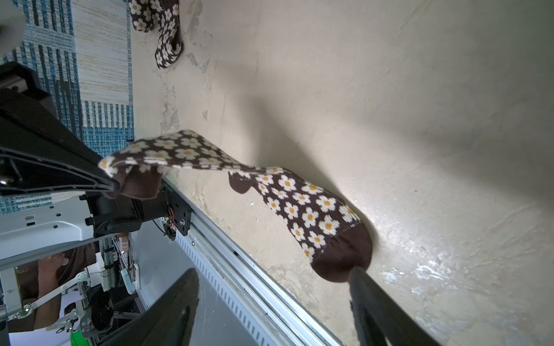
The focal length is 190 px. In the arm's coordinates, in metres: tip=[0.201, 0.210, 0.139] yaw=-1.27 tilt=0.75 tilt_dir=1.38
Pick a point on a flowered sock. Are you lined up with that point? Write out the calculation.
Flowered sock: pixel (327, 229)
Spot straight below the gripper: (356, 213)
Offset right in the picture ~ -0.025 m
Offset up in the picture ~ -0.021 m
Picture right, in the arm's axes = (cos(yaw), sin(yaw)) = (cos(-1.27), sin(-1.27)) = (0.296, -0.955)
Picture up, in the arm's axes = (-sin(yaw), cos(yaw)) = (0.955, 0.296)
Move = offset right * picture right + offset up * picture up = -0.025 * (0.296, -0.955) + (-0.021) * (0.955, 0.296) = (-0.027, 0.018) m
Target = tip + move = (0.201, 0.210) + (-0.027, 0.018) = (0.174, 0.228) m
Distance to move = sqrt((-0.027)**2 + 0.018**2) = 0.032 m
Lined up (within 0.02 m)? 0.032 >= 0.02, so no
